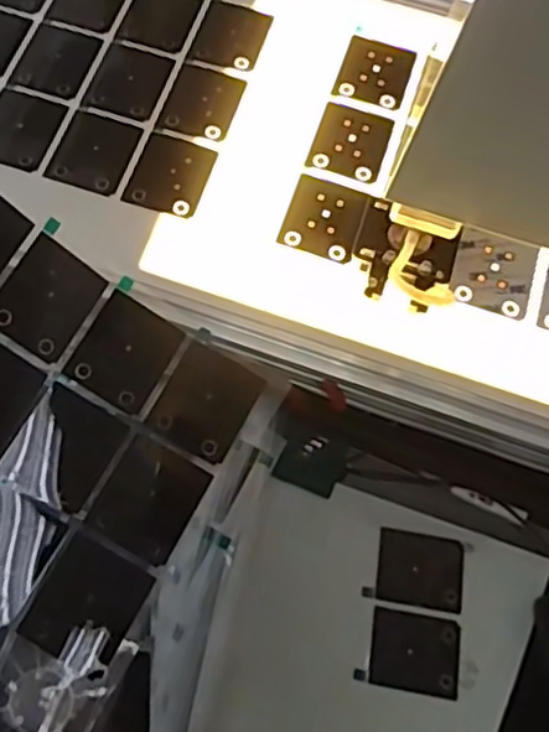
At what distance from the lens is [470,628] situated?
2.056ft

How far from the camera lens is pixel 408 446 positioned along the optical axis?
0.655m

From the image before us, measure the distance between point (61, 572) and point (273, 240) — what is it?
0.261 m

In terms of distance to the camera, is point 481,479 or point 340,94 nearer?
point 340,94

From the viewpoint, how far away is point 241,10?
0.618m

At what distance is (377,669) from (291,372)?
0.245m

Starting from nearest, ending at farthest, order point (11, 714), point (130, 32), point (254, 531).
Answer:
point (11, 714), point (254, 531), point (130, 32)

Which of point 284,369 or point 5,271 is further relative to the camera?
point 284,369

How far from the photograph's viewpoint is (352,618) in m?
0.606

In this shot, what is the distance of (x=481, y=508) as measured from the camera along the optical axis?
65.3 centimetres

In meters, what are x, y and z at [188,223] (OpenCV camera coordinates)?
(-0.061, -0.101, 0.538)

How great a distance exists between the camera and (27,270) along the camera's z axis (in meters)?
0.452

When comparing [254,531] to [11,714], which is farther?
[254,531]

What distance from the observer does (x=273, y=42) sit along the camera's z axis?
60.2 centimetres

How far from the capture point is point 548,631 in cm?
61.1

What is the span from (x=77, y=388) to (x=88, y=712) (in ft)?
0.608

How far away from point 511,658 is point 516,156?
409 millimetres

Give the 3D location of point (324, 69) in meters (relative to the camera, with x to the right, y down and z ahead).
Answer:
(0.038, -0.231, 0.600)

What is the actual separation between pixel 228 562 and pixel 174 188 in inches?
10.38

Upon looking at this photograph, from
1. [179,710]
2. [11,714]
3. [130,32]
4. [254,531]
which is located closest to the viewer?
[11,714]

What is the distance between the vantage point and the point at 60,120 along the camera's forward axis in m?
0.564

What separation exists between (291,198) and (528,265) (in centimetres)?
16.9

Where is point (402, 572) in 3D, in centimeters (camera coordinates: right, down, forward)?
(9.7, 16.0, 62.5)
